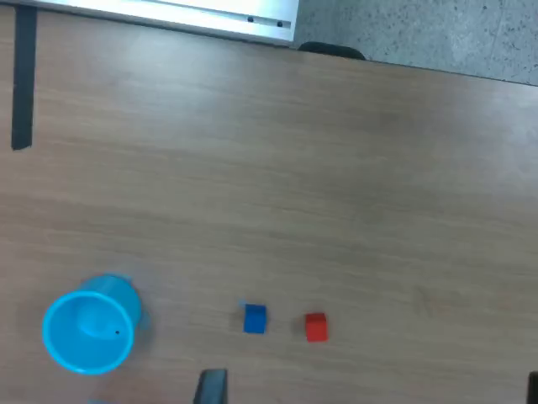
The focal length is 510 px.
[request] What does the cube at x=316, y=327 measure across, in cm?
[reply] Around 2.5 centimeters
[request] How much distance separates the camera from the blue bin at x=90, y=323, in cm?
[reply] Around 64.2 centimeters
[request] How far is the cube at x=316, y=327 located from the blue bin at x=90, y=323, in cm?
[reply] Around 28.0 centimeters
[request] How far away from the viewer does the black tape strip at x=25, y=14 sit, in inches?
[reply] Around 22.2 inches
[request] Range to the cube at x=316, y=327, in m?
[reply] Around 0.623 meters
